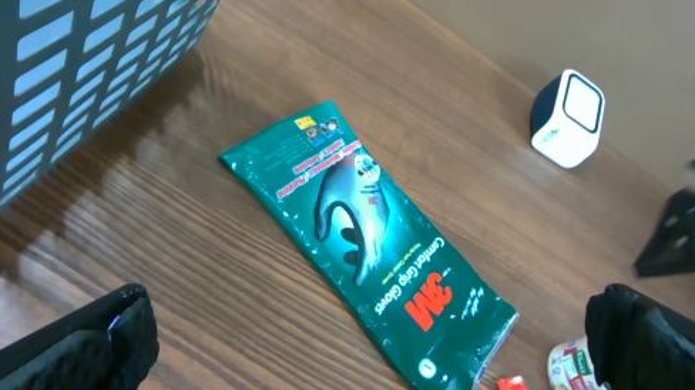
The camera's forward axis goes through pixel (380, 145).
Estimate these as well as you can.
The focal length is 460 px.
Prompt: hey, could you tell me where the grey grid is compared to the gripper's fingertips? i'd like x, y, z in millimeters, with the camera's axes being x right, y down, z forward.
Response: (-177, -48, 136)

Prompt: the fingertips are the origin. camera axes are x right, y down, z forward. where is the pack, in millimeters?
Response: (51, 122, 315)

